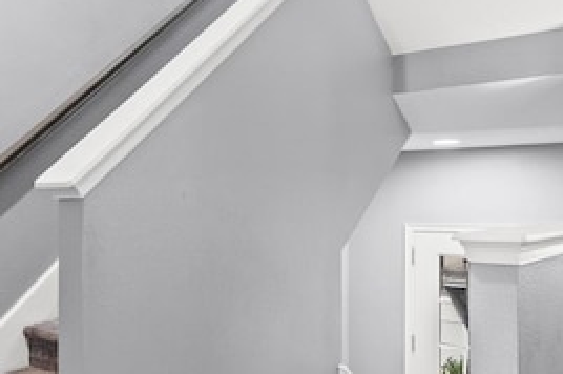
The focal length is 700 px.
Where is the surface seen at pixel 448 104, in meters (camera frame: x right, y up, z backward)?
(0.77, 0.39, -3.40)

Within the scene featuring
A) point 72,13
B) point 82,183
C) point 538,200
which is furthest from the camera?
point 538,200

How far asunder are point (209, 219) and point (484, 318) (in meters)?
0.89

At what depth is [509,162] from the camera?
455 cm

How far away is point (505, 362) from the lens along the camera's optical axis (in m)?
1.80

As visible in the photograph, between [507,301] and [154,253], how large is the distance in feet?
3.19

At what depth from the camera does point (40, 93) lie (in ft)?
9.38

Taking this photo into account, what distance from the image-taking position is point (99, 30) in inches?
125

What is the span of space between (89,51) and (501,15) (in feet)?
5.91

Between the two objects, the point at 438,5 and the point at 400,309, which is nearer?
the point at 438,5

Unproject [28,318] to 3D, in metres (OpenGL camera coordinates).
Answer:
(-1.05, -0.54, -2.77)

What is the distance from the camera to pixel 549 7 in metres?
3.02

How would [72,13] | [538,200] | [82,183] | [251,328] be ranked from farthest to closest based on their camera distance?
[538,200] > [72,13] > [251,328] > [82,183]

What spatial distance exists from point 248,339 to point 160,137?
812 millimetres

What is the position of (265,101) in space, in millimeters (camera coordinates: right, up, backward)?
(-65, 306, -2537)

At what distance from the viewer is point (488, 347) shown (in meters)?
1.84

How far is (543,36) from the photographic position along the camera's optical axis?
10.3 ft

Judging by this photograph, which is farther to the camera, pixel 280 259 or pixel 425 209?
pixel 425 209

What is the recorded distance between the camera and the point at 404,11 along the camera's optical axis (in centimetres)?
319

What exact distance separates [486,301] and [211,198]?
0.90 meters

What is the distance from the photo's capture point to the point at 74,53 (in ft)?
9.96

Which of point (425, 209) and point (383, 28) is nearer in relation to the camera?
point (383, 28)

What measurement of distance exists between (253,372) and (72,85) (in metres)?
1.49
